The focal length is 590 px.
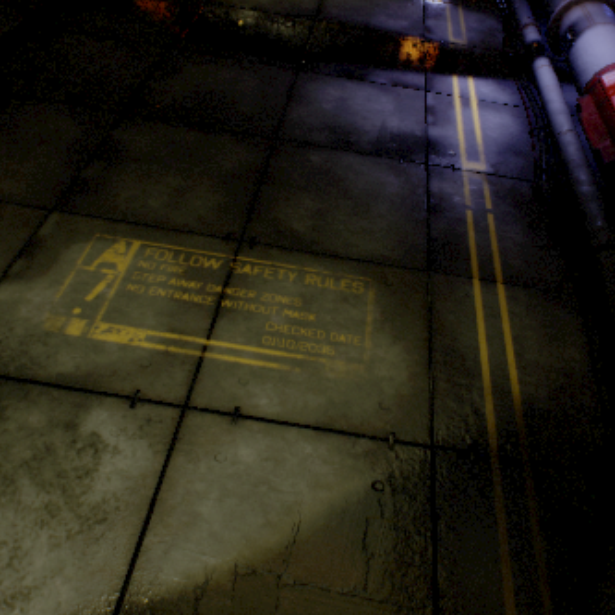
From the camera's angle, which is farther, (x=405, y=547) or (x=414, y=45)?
(x=414, y=45)

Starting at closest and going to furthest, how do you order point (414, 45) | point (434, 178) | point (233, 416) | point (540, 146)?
point (233, 416), point (434, 178), point (540, 146), point (414, 45)

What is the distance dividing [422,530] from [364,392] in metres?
0.88

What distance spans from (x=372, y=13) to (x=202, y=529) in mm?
7250

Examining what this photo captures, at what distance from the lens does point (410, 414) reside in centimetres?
377

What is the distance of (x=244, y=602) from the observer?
3031 mm

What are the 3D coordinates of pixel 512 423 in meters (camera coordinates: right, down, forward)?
(1.30, 0.71, 3.79)

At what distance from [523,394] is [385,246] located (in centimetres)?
157

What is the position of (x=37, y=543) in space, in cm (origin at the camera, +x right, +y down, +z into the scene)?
(-131, 113, 312)

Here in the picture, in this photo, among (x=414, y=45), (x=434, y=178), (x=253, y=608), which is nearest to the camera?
(x=253, y=608)

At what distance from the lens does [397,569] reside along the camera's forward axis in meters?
3.18

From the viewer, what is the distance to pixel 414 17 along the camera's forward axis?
8.01 meters

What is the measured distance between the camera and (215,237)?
465 cm

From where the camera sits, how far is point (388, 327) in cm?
421

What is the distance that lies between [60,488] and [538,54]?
6.84m

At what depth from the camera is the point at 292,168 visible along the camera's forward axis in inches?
210

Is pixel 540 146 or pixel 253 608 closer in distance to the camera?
pixel 253 608

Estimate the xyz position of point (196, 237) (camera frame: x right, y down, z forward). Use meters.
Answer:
(-0.86, -0.57, 4.63)

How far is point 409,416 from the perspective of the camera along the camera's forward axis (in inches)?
148

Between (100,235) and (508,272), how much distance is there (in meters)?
3.22

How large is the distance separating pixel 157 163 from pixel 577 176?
3807mm

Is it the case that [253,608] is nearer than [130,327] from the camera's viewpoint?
Yes

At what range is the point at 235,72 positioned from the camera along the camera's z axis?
6.42 meters
